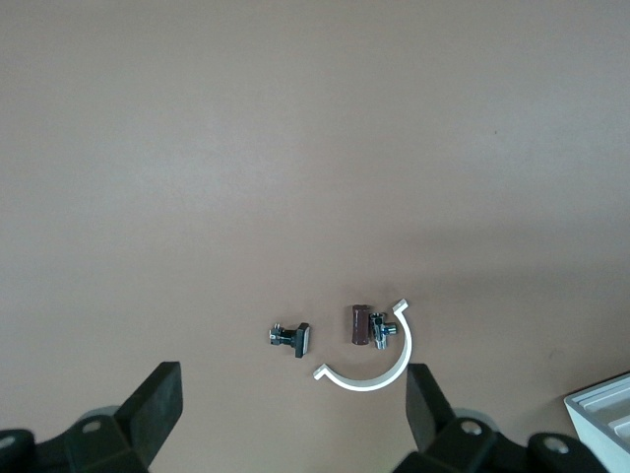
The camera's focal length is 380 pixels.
The spot at x=475, y=135 appears at a camera distance of 23.8 in.
The distance from the camera to the spot at x=232, y=19 is 23.4 in.
From where the picture was taken, the spot at x=86, y=116 is about 24.3 in away.
The spot at x=433, y=16 sits 23.0 in from the camera.
Taking depth into account, the spot at x=86, y=116 and the spot at x=232, y=19 are 11.3 in apart.
From the lens, the spot at x=51, y=49 is about 23.9 in away.
The spot at x=96, y=225 lies at roughly 25.2 in from the camera.
